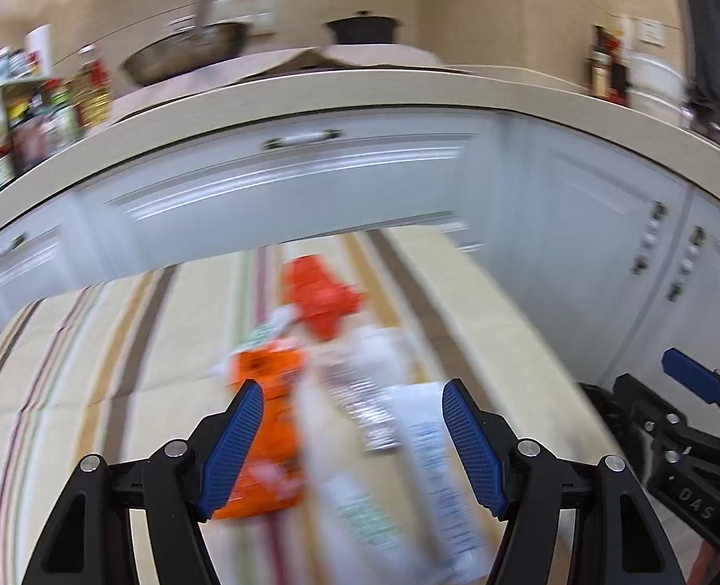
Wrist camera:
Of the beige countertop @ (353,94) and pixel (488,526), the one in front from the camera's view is pixel (488,526).
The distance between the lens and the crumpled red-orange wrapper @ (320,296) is 249 mm.
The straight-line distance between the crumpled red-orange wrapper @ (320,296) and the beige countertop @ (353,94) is 346 mm.
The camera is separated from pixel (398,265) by 351 mm.
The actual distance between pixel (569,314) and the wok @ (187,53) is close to 900 mm.
